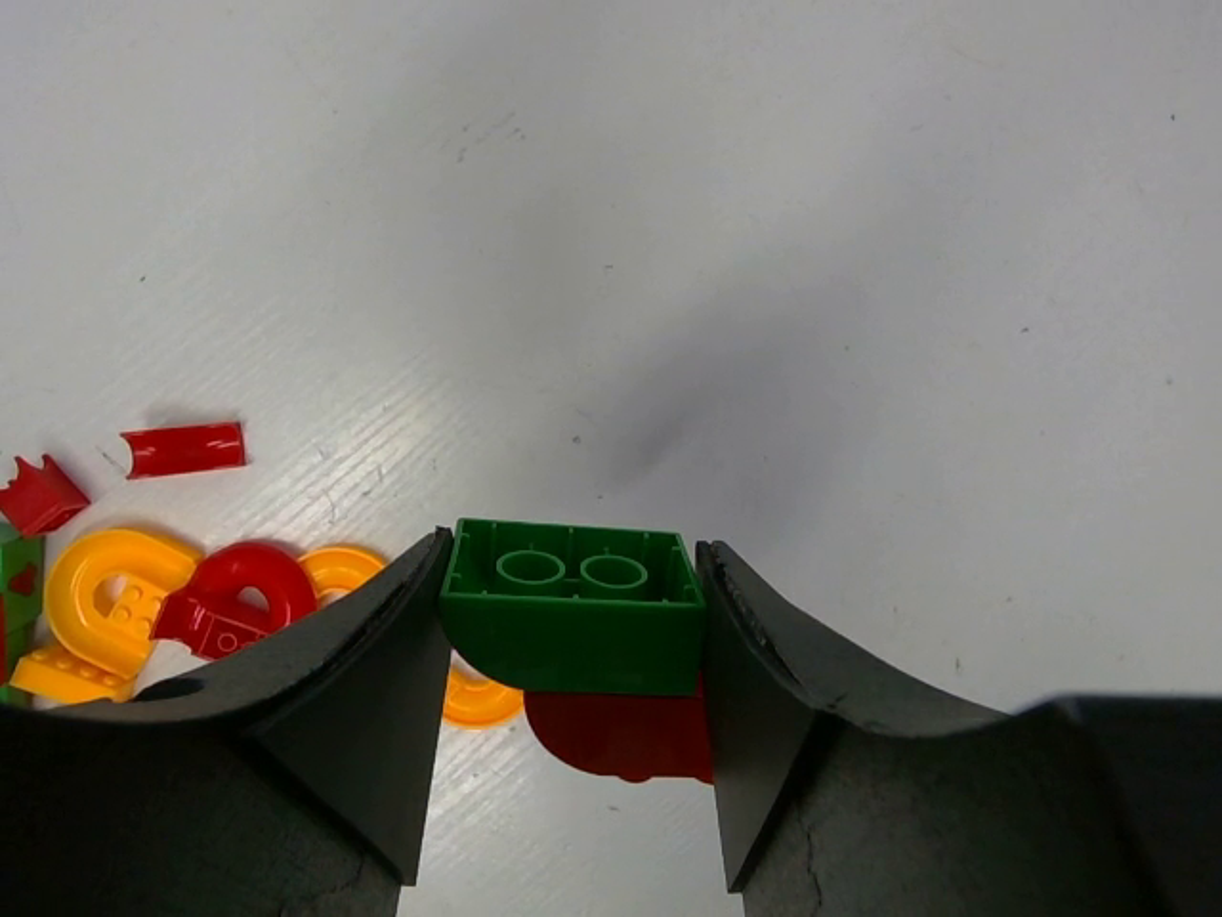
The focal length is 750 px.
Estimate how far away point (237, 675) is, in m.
0.08
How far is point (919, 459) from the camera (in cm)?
29.2
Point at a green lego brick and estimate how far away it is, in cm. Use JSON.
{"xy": [548, 606], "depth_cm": 12.8}
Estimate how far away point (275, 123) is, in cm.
25.7
